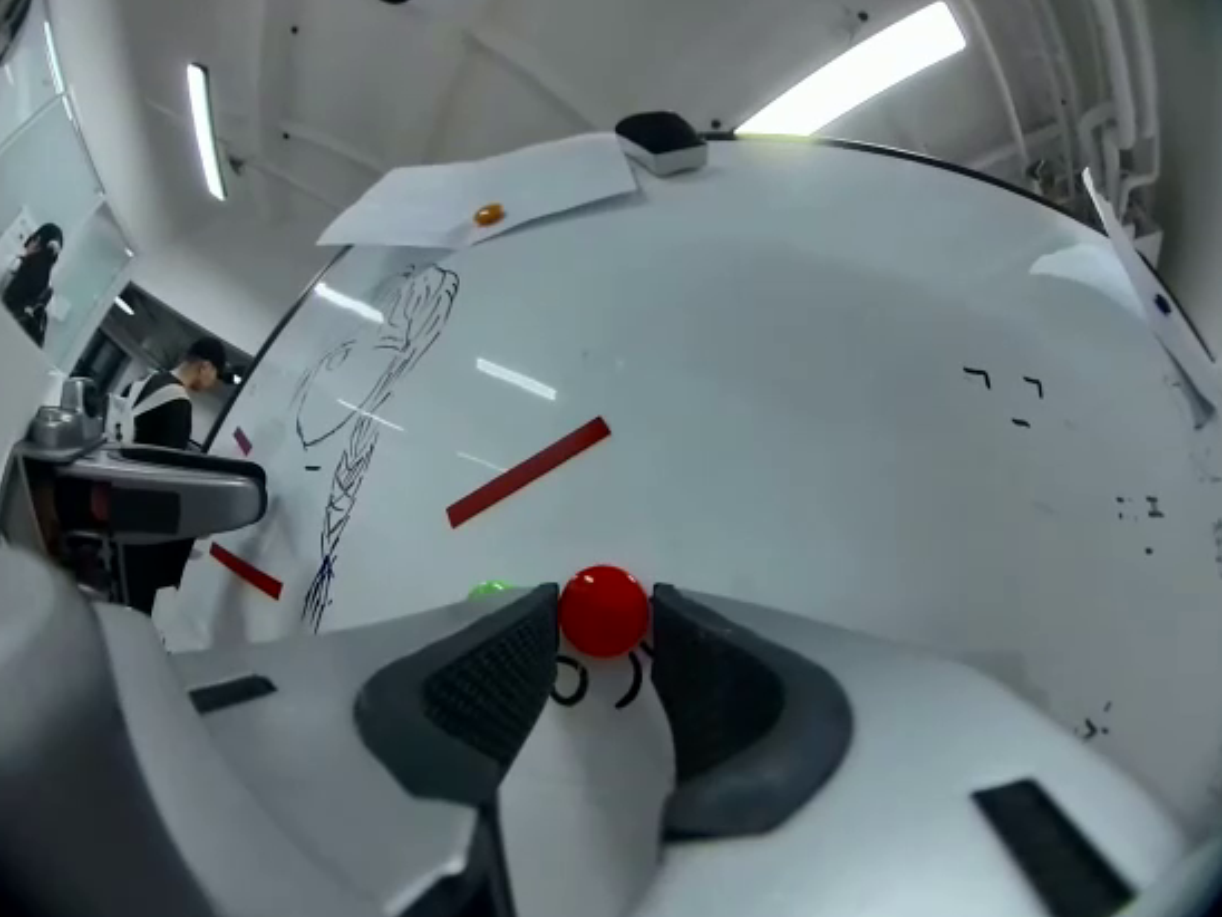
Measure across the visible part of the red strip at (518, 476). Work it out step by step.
Physical size ≈ 8.0 cm
Opposite edges: (449, 518), (607, 424)
Size in pixels = √((607 − 449)² + (518 − 424)²) = 184 px
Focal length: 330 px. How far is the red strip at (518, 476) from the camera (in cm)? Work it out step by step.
Distance from the camera = focal length × physical size ÷ size in pixels = 330 × 8.0 ÷ 184 = 14.3 cm
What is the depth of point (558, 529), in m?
0.124
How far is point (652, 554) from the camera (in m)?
0.113
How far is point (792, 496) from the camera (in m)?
0.112
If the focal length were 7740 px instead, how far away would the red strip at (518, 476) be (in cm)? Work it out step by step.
Distance from the camera = focal length × physical size ÷ size in pixels = 7740 × 8.0 ÷ 184 = 336.5 cm
